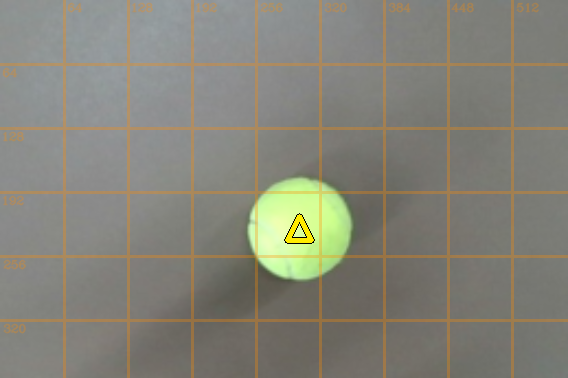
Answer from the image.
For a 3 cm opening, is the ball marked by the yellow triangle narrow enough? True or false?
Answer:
False.
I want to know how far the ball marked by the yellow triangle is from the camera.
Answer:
Approx. 35.0 cm.
